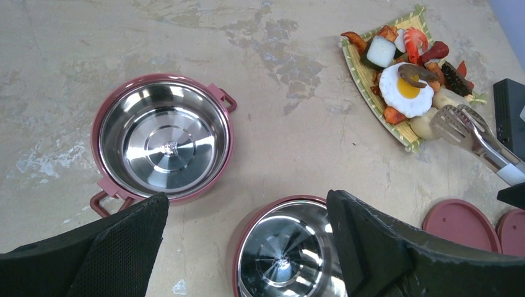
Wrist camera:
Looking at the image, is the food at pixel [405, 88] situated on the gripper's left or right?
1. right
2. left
1. right

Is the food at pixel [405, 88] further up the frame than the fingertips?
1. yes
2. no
1. yes

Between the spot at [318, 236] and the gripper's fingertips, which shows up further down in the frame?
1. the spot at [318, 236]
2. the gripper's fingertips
1. the spot at [318, 236]

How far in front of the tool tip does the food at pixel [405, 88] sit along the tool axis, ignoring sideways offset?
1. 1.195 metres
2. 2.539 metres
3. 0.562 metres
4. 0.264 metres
4. 0.264 metres

